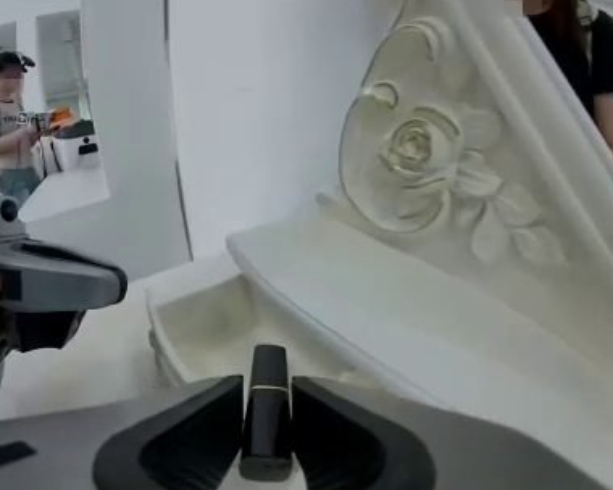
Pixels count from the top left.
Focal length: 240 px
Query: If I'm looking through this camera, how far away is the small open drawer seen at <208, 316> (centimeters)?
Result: 21.4 cm.
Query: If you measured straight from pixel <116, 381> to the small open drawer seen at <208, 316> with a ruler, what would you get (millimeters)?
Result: 112 mm.
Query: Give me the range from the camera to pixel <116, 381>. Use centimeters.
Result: 17.0 cm.
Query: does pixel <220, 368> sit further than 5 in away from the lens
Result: Yep.
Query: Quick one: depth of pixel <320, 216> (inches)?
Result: 11.7 in.
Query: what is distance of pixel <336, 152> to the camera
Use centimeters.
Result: 30.7 cm.
